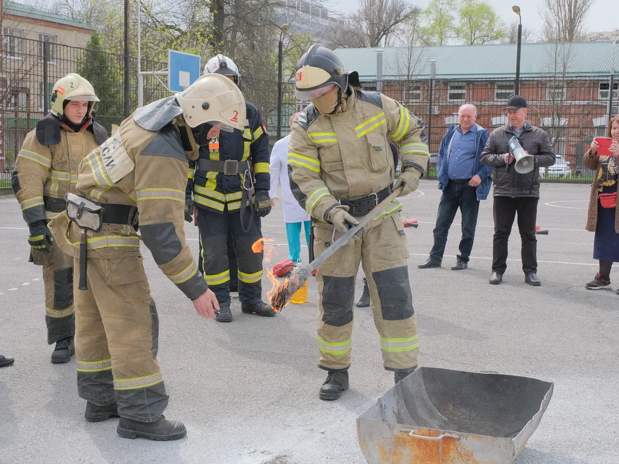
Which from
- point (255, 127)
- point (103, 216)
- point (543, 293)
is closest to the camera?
point (103, 216)

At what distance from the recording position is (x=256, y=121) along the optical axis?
6.55 m

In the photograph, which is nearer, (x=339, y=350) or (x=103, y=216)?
(x=103, y=216)

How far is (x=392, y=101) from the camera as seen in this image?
15.6 feet

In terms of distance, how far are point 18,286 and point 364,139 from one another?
16.5 ft

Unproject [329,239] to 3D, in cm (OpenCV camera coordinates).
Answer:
(14, 5, 467)

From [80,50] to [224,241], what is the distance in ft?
43.6

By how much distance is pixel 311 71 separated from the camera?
4.37 m

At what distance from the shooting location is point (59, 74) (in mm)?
17124

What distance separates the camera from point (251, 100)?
22.7 meters

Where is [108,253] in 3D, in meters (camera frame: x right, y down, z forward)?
(-1.14, 0.12, 3.78)

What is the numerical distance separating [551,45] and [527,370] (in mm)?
41465

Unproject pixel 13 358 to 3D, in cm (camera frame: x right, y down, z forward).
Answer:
(-232, 100, 521)

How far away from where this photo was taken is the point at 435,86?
2783 centimetres

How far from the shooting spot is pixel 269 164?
6950mm

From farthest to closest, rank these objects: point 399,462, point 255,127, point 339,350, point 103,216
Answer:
point 255,127 > point 339,350 > point 103,216 > point 399,462

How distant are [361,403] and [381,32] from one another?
56076 millimetres

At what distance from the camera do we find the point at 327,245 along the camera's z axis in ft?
15.4

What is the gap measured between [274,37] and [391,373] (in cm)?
2555

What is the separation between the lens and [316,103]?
4525mm

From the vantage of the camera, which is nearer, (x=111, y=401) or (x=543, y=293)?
(x=111, y=401)

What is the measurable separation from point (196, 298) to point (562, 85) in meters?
33.6

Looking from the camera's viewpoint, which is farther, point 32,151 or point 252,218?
point 252,218
